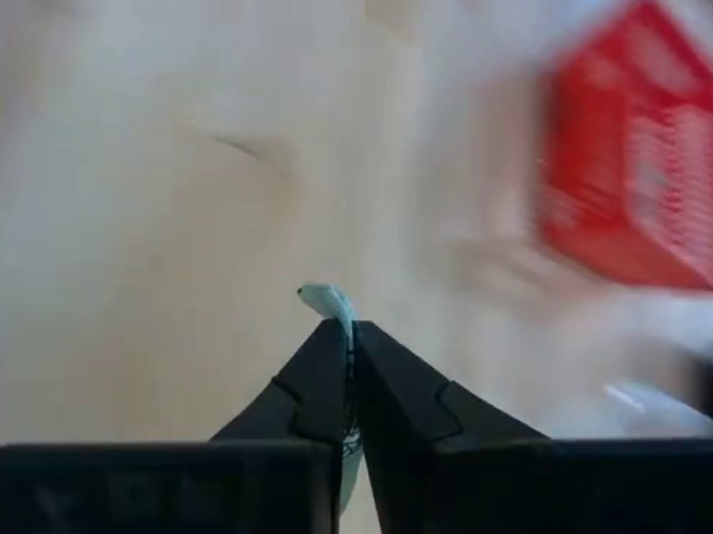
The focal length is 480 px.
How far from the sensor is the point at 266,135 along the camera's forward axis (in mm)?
175

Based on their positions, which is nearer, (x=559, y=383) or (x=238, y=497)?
(x=238, y=497)

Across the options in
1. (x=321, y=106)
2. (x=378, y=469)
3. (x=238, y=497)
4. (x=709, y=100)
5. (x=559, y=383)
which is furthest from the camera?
(x=709, y=100)

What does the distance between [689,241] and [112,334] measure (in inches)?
12.75

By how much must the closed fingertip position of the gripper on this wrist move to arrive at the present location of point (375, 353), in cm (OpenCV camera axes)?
(0.3, -0.2, -2.1)

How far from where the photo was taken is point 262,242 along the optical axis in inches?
6.57

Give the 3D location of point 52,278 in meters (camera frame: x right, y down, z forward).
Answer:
(-0.084, 0.003, 0.126)

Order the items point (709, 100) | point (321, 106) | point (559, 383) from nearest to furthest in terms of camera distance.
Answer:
1. point (321, 106)
2. point (559, 383)
3. point (709, 100)

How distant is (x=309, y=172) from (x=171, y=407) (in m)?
0.097

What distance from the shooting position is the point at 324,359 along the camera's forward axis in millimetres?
85

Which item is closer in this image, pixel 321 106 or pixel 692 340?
pixel 321 106

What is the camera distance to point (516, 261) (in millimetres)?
249

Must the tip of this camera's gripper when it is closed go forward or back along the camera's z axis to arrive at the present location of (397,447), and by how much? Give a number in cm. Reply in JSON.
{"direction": "back", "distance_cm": 3.7}

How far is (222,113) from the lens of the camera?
0.545 ft

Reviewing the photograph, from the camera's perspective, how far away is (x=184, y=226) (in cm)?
15.1

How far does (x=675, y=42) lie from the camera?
0.301 metres

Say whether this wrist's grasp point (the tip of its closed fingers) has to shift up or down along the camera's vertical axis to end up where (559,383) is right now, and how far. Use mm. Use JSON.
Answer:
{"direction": "down", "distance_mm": 40}

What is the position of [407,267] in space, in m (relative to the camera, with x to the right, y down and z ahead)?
(0.021, 0.000, 0.205)

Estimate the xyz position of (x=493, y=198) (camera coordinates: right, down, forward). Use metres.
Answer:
(0.067, -0.034, 0.247)

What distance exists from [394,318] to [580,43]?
227mm

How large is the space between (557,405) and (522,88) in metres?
0.172

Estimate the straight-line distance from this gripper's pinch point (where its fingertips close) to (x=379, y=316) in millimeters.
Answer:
82

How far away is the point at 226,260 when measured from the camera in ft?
0.517

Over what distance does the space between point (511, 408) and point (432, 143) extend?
12.7cm

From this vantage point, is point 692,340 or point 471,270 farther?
point 692,340

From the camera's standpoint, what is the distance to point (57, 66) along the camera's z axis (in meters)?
0.136

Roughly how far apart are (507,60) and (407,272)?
0.151 m
